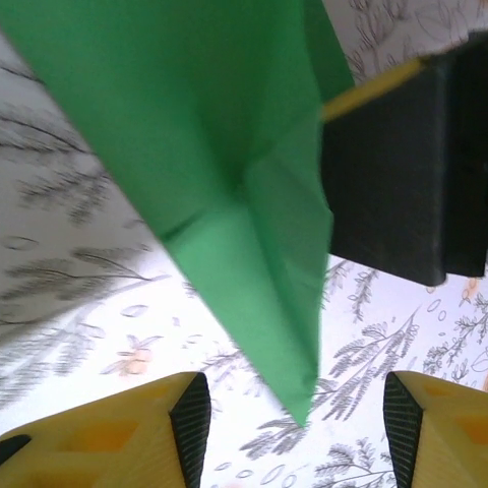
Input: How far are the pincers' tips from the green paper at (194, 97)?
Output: 9.2 cm
